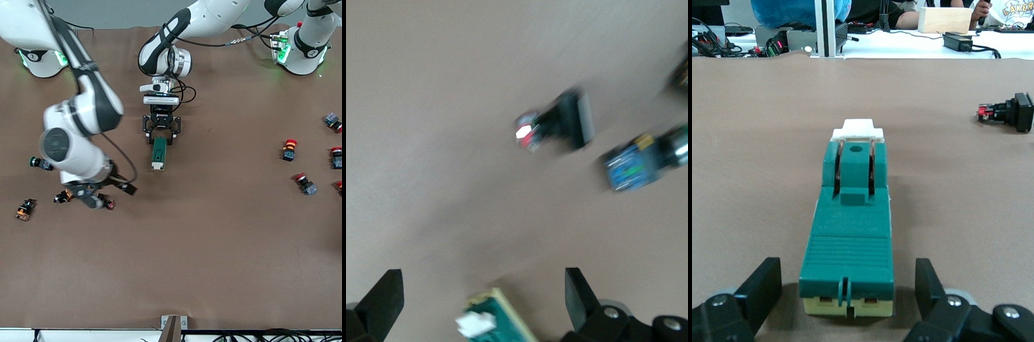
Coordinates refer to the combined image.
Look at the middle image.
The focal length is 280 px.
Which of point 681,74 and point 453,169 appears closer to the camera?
point 681,74

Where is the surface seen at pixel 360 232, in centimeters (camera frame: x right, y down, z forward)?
(-18.6, 7.3, 31.7)

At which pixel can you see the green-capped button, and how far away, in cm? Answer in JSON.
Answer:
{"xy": [657, 160], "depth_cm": 23.9}

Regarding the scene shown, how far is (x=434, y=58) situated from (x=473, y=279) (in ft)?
0.805

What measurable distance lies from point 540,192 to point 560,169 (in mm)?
31

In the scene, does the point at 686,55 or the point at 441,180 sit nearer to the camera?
the point at 686,55

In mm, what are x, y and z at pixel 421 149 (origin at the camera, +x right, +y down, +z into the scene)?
(-99, -22, 281)

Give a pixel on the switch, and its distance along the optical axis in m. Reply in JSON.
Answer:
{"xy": [486, 325], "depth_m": 0.288}

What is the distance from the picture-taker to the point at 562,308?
0.329 metres

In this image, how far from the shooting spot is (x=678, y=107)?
0.250 metres

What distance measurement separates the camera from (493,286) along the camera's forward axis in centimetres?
32.6

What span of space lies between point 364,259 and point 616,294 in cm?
30.4

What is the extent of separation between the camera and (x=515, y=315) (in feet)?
1.081

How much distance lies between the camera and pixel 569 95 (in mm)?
227

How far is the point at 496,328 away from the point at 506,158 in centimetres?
18.2

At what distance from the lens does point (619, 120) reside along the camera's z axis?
0.257 metres

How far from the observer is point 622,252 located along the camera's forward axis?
0.299 metres

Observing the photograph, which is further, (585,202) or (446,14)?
(585,202)

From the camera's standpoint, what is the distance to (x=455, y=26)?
0.243 meters
